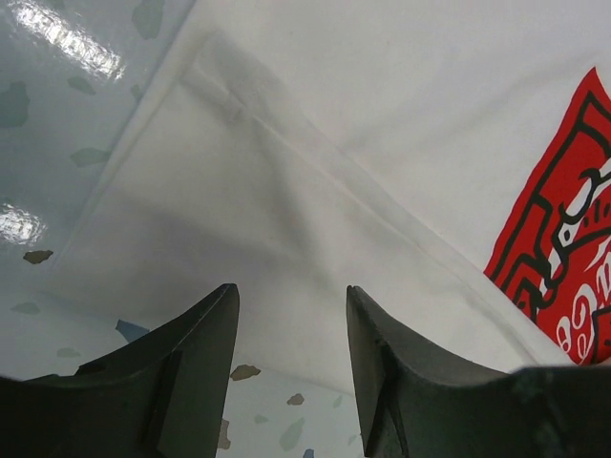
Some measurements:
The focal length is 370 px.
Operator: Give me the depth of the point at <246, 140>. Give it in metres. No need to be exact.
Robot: 0.16 metres
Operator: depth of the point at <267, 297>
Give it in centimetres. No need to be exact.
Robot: 18 centimetres
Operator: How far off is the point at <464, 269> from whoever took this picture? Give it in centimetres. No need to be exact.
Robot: 24 centimetres
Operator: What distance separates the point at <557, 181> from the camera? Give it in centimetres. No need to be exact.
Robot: 26 centimetres
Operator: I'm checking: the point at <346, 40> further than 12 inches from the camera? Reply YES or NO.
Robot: NO
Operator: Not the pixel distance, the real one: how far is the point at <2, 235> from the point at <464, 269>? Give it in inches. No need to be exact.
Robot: 9 inches
